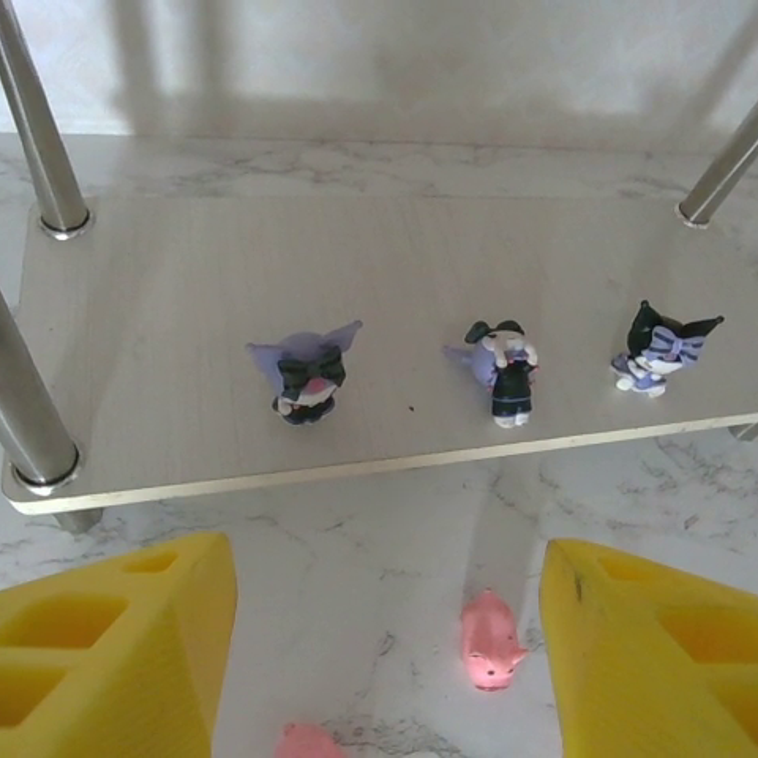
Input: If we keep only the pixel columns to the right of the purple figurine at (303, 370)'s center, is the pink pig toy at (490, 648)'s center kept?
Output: yes
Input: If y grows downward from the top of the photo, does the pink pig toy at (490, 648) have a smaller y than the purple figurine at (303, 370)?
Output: no
